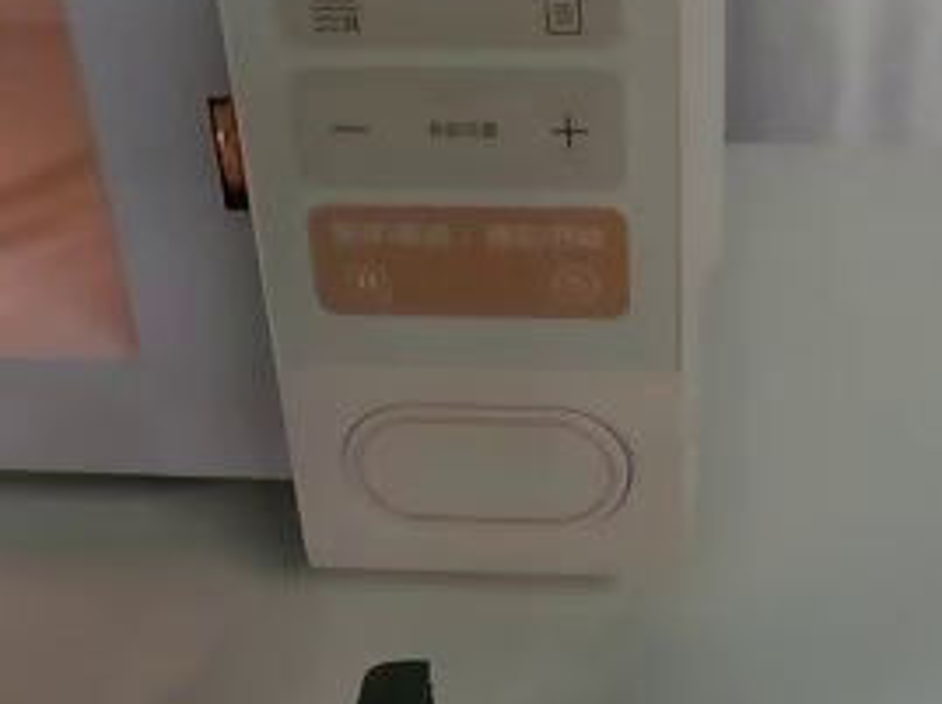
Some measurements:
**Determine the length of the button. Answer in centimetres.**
5.7

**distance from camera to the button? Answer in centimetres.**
27.4

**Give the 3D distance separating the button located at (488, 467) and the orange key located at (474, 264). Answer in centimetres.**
4.6

